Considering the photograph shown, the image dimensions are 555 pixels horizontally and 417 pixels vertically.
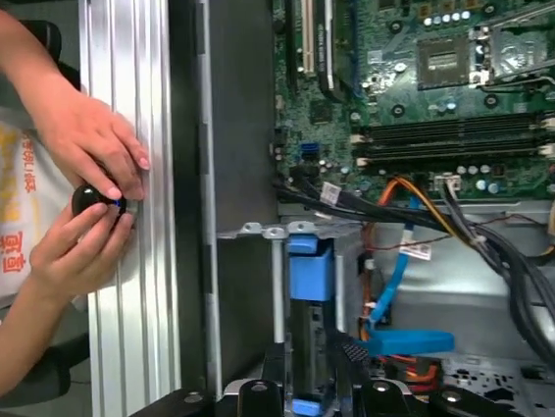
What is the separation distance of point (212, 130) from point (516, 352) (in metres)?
0.313

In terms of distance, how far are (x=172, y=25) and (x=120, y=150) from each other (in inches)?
9.33

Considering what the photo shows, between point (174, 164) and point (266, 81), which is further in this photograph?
point (266, 81)

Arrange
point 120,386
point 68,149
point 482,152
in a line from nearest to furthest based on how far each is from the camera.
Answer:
point 482,152 → point 68,149 → point 120,386

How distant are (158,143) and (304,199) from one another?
0.780 ft

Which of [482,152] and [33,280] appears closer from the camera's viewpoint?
[482,152]

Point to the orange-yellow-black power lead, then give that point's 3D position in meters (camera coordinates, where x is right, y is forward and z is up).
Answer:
[428,203], at (0.113, 0.289, 0.004)

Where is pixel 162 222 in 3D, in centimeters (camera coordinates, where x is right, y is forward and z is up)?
(-14.0, 47.8, -1.7)

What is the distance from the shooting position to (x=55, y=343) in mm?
676

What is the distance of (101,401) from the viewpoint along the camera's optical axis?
529 mm

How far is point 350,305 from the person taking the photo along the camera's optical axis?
26.0 centimetres

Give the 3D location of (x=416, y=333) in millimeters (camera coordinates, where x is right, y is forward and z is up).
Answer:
(75, 207, -67)

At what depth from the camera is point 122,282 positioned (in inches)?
19.91

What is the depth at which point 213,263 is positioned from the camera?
0.819 feet

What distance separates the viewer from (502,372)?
323 mm

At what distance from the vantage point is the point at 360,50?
35.8cm

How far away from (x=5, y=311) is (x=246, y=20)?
0.669 meters

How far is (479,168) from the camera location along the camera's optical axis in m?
0.315
